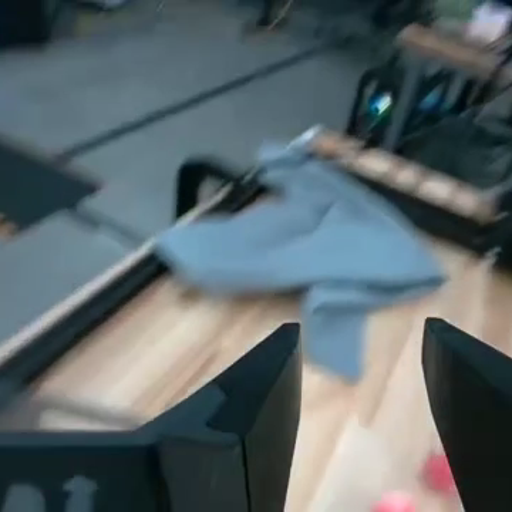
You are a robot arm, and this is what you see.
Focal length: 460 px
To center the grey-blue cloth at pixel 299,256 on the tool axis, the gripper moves 1.2 inches left and 4.1 inches down.
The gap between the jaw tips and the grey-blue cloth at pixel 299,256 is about 14.5 inches.
